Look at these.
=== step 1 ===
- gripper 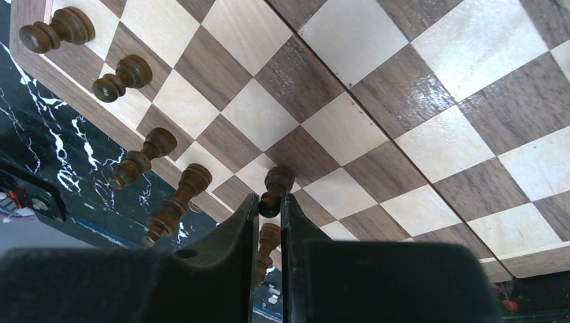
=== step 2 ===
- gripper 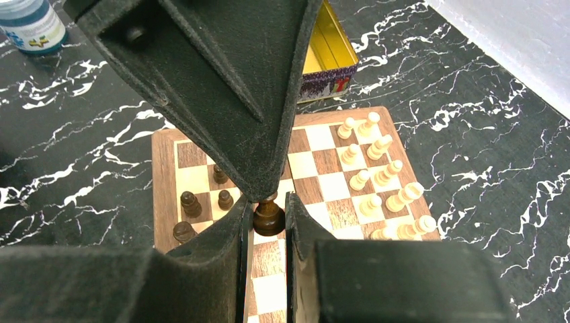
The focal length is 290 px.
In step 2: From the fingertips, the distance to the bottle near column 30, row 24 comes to 15.8 inches.
